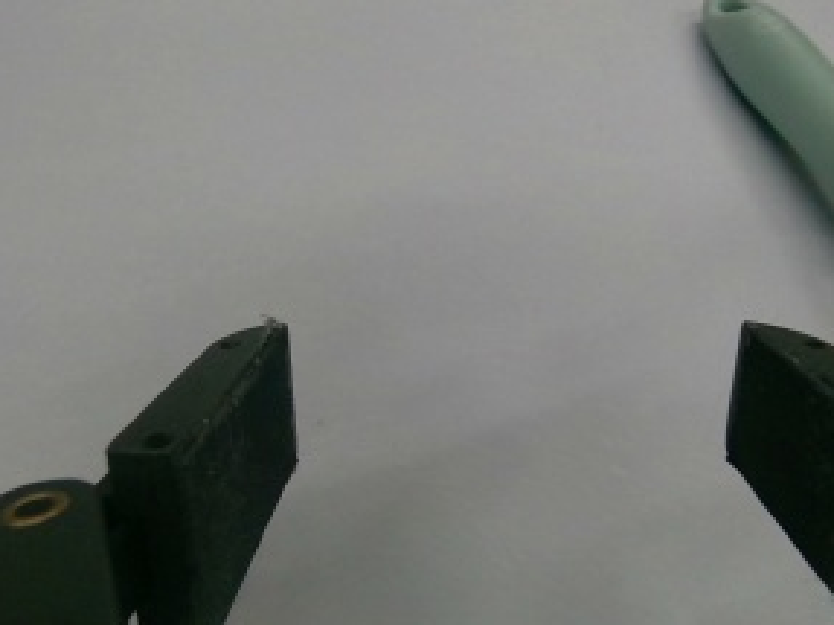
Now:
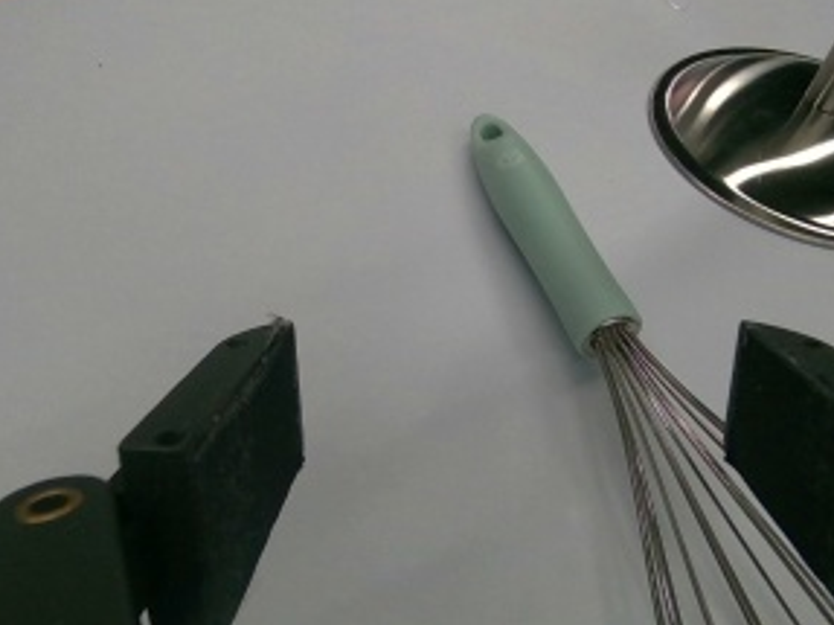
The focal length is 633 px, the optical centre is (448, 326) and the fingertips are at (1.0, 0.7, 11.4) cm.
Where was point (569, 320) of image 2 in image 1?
out of view
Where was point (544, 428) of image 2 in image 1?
[815, 307]
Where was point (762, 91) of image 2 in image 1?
out of view
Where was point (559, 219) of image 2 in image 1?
[829, 87]
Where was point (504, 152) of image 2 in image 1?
[749, 24]
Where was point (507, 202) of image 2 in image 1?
[755, 76]
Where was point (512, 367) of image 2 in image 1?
[770, 244]
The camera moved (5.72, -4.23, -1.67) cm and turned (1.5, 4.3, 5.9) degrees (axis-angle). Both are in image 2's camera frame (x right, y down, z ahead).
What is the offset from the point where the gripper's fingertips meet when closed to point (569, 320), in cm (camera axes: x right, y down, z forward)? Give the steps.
In image 1: out of view, so can't triangulate
Depth by eye: about 20.2 cm
Right of the camera = (x - centre x) * depth / focal length = (569 - 448) * 20.2 / 633 = 3.9 cm
Down from the camera = (y - centre y) * depth / focal length = (320 - 326) * 20.2 / 633 = -0.2 cm
From the fingertips = (right, down, depth) - fingertips = (3.9, -0.2, 20.2) - (1.0, 0.7, 11.4) = (2.9, -0.9, 8.8) cm
Between the fingers? no
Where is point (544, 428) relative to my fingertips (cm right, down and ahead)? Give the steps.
In image 1: (815, 307)
Lens distortion: small
Without the rotation = (815, 307) rotated by (-1.5, -4.3, -5.9) degrees = (751, 290)
Parallax in x = 751 - 544 = 207 px
Pixels from centre = 751 - 448 = 303 px
Depth = (focal length * move right - pixels from centre * move ahead) / parallax = (633 * 5.72 - 303 * (-1.67)) / 207 = (3620.76 - (-506.01)) / 207 = 4126.77 / 207 = 19.9 cm
Right of the camera = (x - centre x) * depth / focal length = (544 - 448) * 19.9 / 633 = 3.0 cm
Down from the camera = (y - centre y) * depth / focal length = (428 - 326) * 19.9 / 633 = 3.2 cm
From the fingertips = (right, down, depth) - fingertips = (3.0, 3.2, 19.9) - (1.0, 0.7, 11.4) = (2.0, 2.5, 8.5) cm
Between the fingers? no
